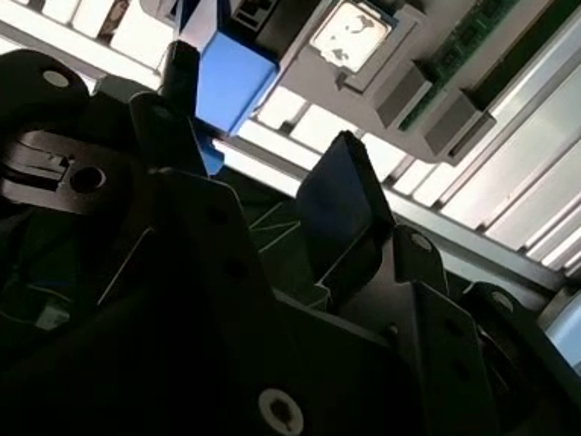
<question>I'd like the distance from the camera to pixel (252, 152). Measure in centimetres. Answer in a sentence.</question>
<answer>Measured from the camera, pixel (252, 152) is 37.4 cm away.</answer>
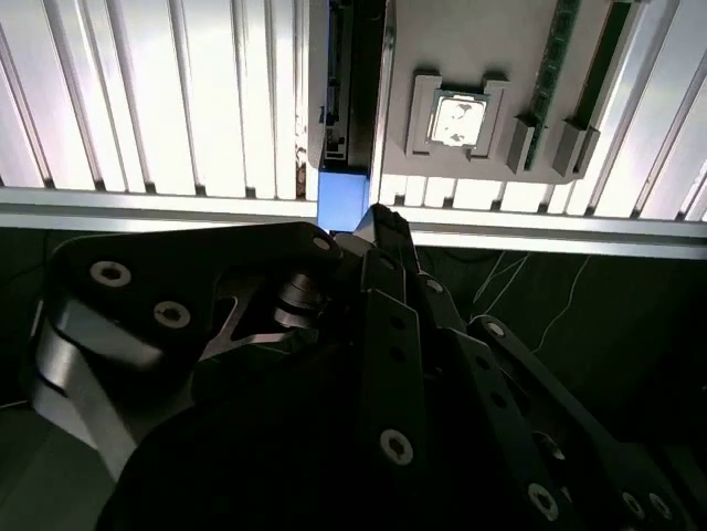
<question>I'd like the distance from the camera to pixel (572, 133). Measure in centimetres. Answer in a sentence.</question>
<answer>Measured from the camera, pixel (572, 133) is 30.3 cm away.</answer>
